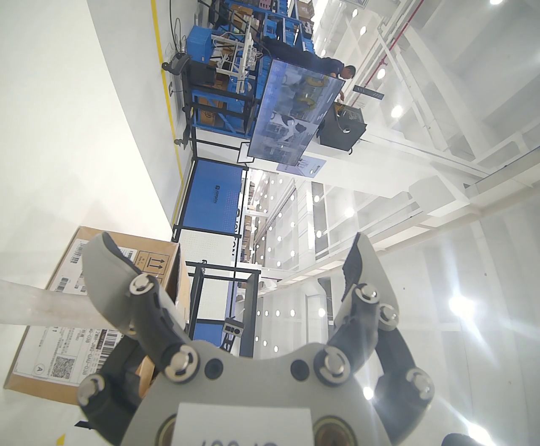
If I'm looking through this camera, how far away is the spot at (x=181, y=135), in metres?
The spot at (x=181, y=135) sits about 3.020 metres away.
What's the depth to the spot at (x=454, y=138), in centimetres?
It's about 477.3 centimetres away.
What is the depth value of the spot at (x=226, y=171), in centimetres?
Roughly 412.6 centimetres from the viewpoint.
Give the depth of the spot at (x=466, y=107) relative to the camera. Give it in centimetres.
That's 412.1 centimetres.
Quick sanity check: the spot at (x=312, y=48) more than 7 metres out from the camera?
No.
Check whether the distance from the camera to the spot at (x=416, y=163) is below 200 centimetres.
No.
